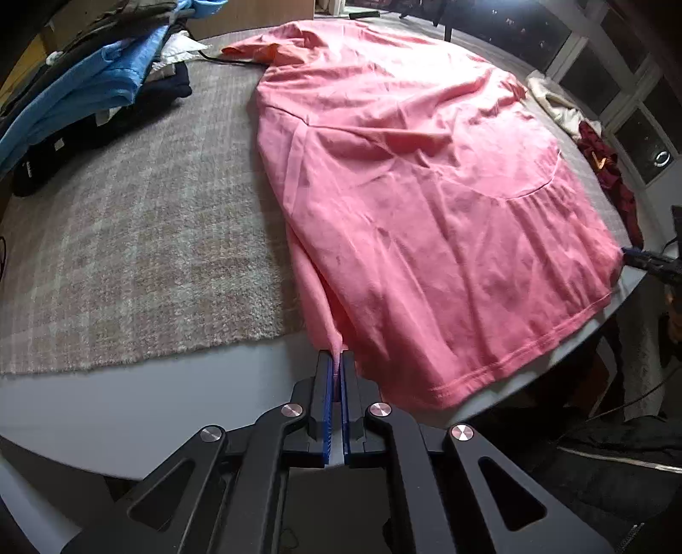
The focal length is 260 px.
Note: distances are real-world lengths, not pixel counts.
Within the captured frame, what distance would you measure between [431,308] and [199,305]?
131 mm

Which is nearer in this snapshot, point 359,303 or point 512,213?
point 359,303

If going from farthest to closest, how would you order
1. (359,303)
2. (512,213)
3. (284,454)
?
1. (512,213)
2. (359,303)
3. (284,454)

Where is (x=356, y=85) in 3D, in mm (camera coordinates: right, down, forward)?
(16, -174, 179)

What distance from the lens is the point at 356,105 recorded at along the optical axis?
168mm

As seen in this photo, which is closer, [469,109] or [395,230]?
[395,230]

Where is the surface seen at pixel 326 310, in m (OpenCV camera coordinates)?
(-0.005, 0.011, 0.120)

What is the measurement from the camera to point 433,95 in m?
0.183

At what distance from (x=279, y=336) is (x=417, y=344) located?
0.238 ft

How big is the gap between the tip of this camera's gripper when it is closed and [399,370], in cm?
3.2

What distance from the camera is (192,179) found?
16.6 centimetres

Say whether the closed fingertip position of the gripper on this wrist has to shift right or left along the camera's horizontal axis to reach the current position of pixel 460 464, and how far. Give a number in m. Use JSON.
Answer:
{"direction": "right", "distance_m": 0.031}

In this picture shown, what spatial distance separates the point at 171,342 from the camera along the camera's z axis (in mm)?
130

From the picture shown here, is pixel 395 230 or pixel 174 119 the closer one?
pixel 395 230

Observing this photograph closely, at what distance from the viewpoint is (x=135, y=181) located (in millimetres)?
162

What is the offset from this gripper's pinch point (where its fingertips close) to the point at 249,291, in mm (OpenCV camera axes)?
(-51, -32, 16)

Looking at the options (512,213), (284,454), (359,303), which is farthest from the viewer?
(512,213)

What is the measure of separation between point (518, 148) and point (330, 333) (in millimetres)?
253

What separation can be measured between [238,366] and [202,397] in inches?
1.10

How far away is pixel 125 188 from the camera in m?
0.158

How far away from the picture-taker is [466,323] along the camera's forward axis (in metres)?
0.135

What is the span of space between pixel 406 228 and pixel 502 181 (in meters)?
0.109

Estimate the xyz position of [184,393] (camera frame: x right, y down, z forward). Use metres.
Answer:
(-0.084, 0.058, 0.118)

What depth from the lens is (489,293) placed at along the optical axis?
0.140 metres

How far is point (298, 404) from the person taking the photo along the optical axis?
73 millimetres

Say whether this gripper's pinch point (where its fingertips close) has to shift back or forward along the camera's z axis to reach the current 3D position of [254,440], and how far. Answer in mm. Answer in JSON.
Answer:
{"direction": "back", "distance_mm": 73}

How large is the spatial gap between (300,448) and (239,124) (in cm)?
24.2
